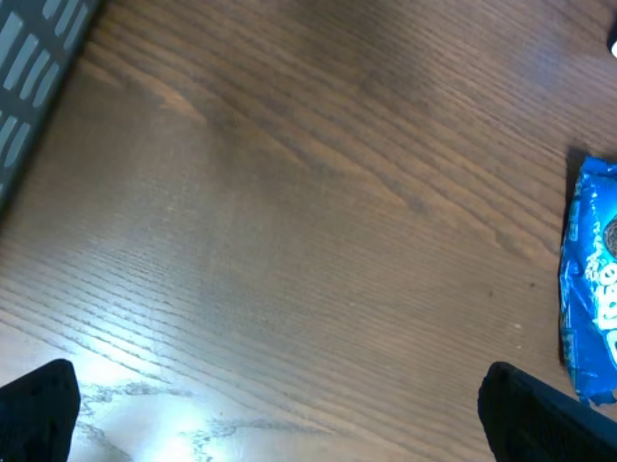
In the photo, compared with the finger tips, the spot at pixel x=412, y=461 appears lower.
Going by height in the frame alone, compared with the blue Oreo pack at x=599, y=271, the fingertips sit lower.
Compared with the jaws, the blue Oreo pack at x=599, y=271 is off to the right.
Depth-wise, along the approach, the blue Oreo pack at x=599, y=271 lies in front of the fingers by 8 in.
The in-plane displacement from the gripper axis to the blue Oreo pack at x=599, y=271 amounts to 10 in to the right and 4 in down.
